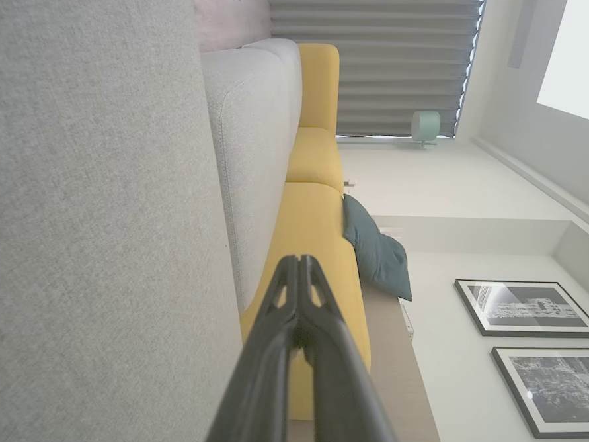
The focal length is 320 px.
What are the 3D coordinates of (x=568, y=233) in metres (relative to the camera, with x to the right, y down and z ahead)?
(1.790, 0.083, 2.038)

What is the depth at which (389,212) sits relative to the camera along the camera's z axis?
2.114 m

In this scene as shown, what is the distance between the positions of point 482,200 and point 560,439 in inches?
61.28

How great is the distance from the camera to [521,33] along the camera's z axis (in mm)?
2989

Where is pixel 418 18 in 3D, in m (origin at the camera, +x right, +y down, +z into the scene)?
(1.214, -1.993, 3.205)

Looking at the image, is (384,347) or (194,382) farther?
(384,347)

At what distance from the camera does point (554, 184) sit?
2488mm

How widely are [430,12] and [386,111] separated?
38.97 inches

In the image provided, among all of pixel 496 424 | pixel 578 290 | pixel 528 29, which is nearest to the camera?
pixel 496 424

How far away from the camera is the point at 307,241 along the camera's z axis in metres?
1.239

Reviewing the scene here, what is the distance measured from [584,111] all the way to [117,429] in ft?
10.186

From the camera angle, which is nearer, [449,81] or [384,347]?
[384,347]

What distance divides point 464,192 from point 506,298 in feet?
3.098

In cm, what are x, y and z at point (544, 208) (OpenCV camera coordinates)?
(173.2, -9.0, 218.9)

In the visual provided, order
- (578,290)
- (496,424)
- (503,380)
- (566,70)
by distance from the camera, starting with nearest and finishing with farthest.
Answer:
1. (496,424)
2. (503,380)
3. (578,290)
4. (566,70)

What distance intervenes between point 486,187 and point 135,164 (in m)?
2.803

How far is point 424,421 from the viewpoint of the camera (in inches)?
36.51

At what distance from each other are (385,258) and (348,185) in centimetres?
115.3

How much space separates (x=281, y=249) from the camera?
1171 millimetres

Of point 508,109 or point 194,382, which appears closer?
point 194,382

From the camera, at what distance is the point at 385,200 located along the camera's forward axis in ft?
7.554

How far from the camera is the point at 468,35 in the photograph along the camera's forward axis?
325.4 cm

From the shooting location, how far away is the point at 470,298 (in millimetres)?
1765
